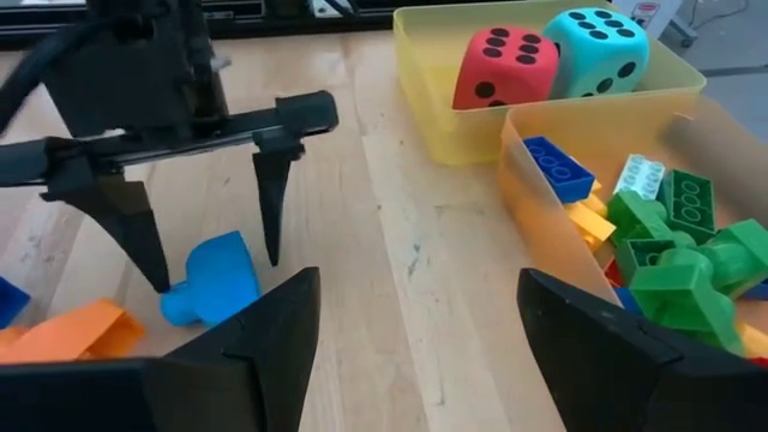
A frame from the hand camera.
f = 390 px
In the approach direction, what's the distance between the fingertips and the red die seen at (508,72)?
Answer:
About 0.248 m along the axis.
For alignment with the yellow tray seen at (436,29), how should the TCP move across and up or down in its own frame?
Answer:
It's 0.043 m to the right and 0.100 m up.
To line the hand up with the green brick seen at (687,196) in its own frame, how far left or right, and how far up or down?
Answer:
To center the green brick seen at (687,196) on the tool axis, the gripper moves 0.230 m to the right and 0.036 m down.
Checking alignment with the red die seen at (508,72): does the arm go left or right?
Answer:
For the red die seen at (508,72), it's right.
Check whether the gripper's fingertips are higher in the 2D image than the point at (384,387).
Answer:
Yes.
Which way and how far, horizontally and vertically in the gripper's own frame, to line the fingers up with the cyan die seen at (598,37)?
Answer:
To center the cyan die seen at (598,37) on the tool axis, the gripper moves 0.180 m to the right and 0.086 m up.
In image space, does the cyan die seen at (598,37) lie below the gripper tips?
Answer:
No.
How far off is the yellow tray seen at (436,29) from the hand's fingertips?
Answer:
It measures 0.393 m.
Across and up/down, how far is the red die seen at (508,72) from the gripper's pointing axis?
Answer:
To line the gripper up with the red die seen at (508,72) in its own frame, it should move 0.090 m to the right and 0.056 m up.
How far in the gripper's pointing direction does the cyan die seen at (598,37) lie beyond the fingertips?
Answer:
The cyan die seen at (598,37): 0.288 m.
